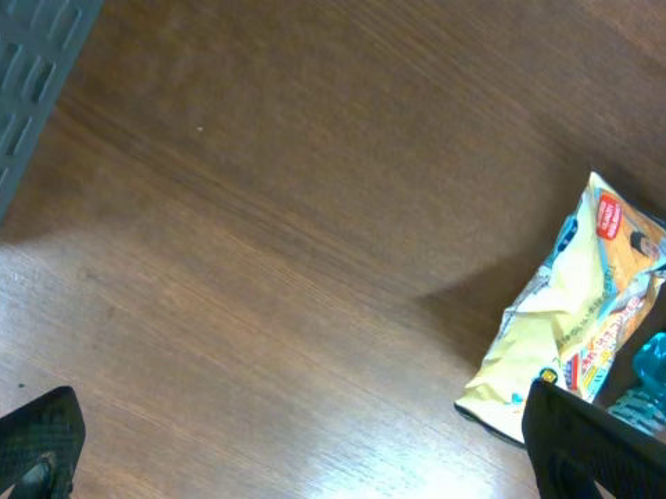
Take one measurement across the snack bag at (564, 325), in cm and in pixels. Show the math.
Real size ≈ 18.0 cm
Edges: (485, 424), (650, 219)
Size in the image = √((650 − 485)² + (424 − 219)²) = 263 px
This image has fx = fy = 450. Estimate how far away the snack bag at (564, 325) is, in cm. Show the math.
Depth = focal length × real size ÷ size in the image = 450 × 18.0 ÷ 263 = 30.8 cm
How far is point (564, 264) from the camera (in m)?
0.333
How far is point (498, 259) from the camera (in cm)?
35.6
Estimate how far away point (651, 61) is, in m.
0.342
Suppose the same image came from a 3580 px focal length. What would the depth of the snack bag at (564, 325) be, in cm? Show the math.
Depth = focal length × real size ÷ size in the image = 3580 × 18.0 ÷ 263 = 245.0 cm
